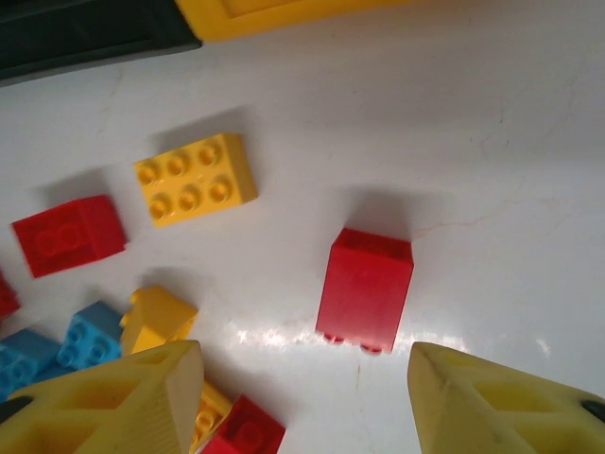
### Split the photo with one vertical cut so the red block at <371, 267> and the light blue lego at <91, 344> land in different parts: is the light blue lego at <91, 344> in the right or left part?
Left

### If pixels are streamed from the bottom row upward, does the light blue lego at <91, 344> arrive before the red block at <371, 267>?
Yes

### Gripper's trailing side when heading for the light blue lego at <91, 344>, camera view: left or right?
Right

